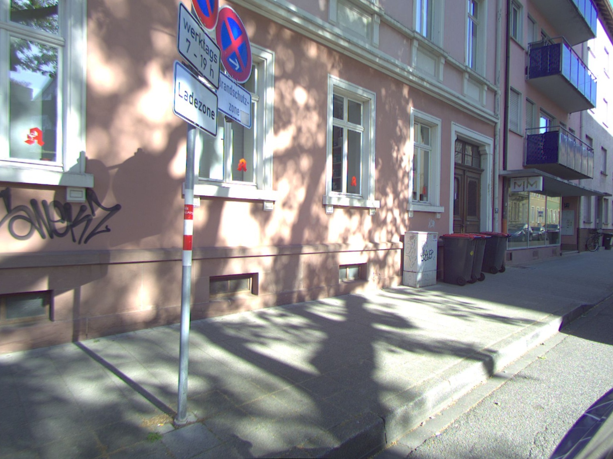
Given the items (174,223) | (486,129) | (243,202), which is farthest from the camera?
(486,129)

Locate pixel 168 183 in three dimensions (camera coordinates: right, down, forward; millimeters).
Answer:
(-1662, -531, 4499)

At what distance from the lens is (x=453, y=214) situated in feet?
31.0

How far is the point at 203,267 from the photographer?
473 centimetres

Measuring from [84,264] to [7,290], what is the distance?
2.18 feet

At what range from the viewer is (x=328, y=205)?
252 inches

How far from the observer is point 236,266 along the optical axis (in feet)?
16.7

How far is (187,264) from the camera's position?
4589mm

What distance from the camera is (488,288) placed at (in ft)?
25.5

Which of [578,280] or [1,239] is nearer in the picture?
[1,239]

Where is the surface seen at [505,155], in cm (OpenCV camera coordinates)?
(593, -213, 1162)

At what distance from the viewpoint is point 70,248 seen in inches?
149

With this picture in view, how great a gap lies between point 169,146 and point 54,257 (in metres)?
1.71

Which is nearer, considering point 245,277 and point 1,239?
point 1,239

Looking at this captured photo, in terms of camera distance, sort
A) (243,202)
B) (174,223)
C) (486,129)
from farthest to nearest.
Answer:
(486,129) > (243,202) > (174,223)

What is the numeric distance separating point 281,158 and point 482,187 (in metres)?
7.61

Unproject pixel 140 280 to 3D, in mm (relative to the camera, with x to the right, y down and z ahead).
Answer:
(-1867, 555, 4192)

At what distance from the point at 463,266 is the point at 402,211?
1782 mm

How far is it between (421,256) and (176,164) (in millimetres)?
5151

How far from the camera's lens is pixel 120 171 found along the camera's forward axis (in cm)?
411

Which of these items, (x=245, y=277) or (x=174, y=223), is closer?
(x=174, y=223)

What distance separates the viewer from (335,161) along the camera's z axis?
7.81m

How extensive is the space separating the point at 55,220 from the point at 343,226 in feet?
14.2
